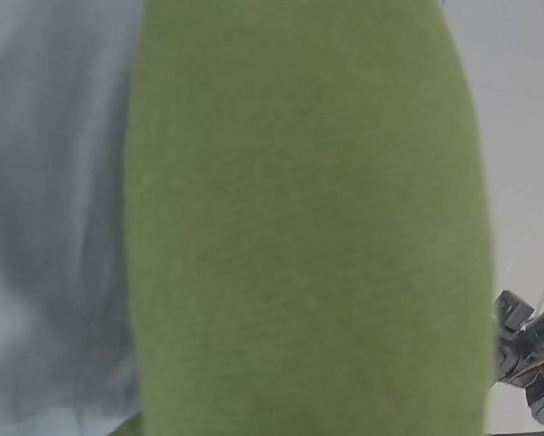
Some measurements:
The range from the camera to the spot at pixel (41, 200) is 12 centimeters.
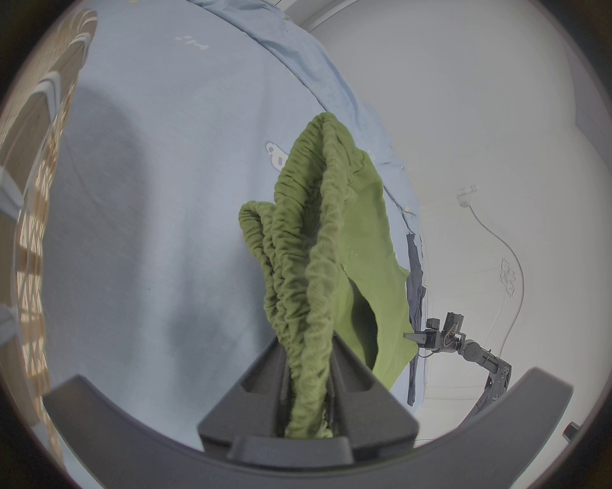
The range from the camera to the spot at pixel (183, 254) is 9 centimeters.
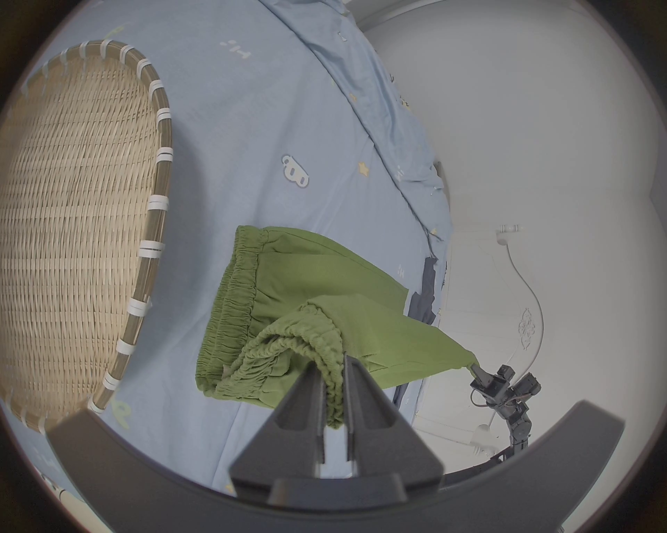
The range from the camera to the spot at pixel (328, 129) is 28 centimeters.
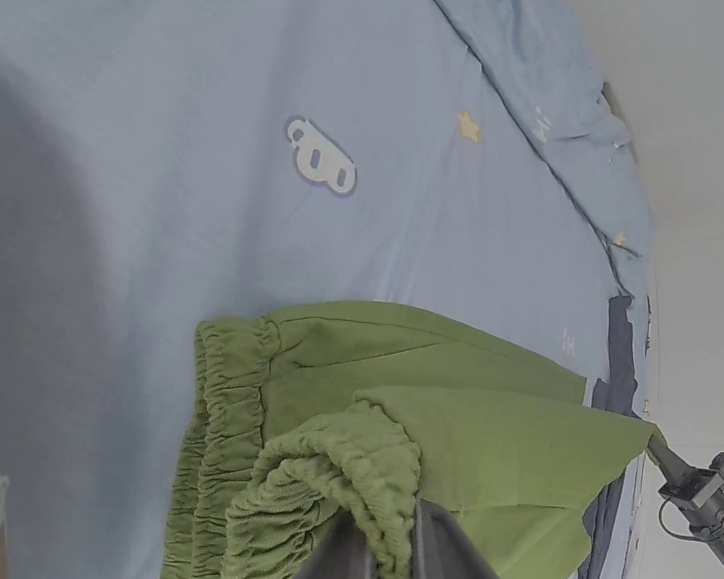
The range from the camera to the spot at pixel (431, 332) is 24 centimeters.
